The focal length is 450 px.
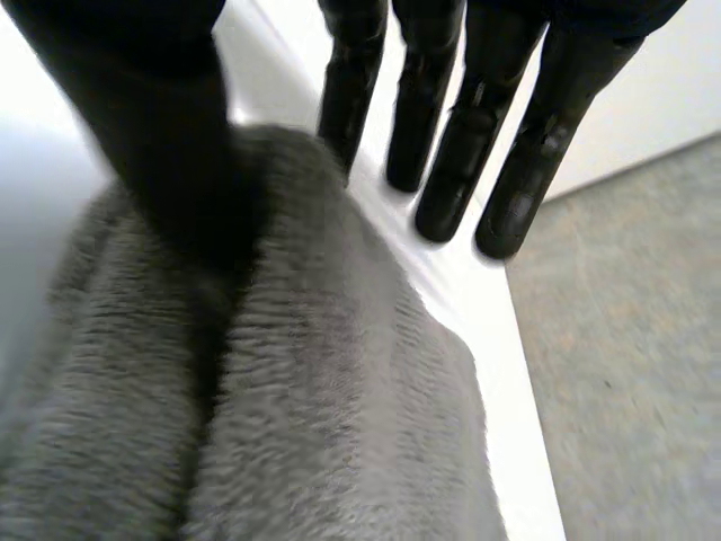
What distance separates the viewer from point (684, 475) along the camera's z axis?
0.502 meters

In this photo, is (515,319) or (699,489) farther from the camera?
(515,319)

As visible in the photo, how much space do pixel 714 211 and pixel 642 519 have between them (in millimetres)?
443

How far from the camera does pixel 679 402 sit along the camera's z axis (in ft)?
1.778

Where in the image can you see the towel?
(337, 428)

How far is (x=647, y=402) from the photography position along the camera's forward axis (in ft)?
1.842

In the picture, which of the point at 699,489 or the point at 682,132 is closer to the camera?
the point at 699,489

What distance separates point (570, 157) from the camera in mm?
738

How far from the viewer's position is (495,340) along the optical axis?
0.611 meters

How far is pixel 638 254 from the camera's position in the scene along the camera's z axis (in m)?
0.675

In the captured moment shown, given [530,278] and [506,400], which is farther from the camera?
[530,278]

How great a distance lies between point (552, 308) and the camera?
70.9 cm

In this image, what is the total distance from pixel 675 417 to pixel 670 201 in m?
0.344

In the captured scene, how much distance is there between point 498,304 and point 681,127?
1.317 ft

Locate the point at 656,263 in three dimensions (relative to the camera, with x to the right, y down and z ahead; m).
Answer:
(0.444, -0.005, 0.652)

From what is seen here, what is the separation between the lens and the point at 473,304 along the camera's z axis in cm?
60.2

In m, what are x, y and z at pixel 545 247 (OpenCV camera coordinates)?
(0.334, -0.034, 0.780)

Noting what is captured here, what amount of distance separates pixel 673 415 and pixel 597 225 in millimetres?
325
